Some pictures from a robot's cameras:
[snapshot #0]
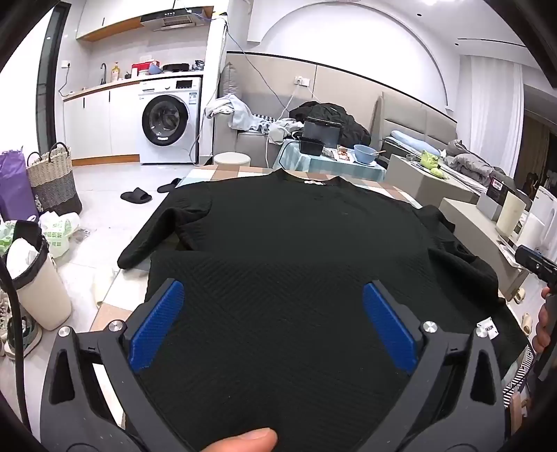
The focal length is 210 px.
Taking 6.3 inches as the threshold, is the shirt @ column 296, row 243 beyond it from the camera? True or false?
True.

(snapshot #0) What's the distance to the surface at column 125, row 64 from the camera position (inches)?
Approx. 73.4 inches.

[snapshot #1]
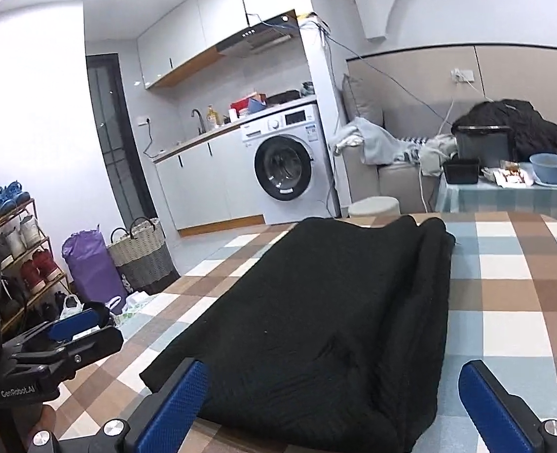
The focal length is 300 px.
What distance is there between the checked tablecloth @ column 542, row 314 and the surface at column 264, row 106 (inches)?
Approx. 99.5 inches.

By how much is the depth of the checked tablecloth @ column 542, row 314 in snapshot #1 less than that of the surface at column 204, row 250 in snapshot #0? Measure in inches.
5.5 inches.

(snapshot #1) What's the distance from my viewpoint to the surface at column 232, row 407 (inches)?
Approx. 8.3 inches.

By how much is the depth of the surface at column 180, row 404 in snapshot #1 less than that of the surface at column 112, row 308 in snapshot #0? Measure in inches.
5.9 inches.

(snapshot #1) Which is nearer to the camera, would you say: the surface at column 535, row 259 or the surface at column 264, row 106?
The surface at column 535, row 259.

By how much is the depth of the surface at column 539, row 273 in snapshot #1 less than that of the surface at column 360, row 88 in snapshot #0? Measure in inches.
85.4 inches.

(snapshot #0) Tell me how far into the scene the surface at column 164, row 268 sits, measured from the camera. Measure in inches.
Approx. 10.8 inches.

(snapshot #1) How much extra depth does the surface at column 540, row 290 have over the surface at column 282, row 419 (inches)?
Approx. 2.1 inches.

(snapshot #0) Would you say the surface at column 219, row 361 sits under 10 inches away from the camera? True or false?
True.

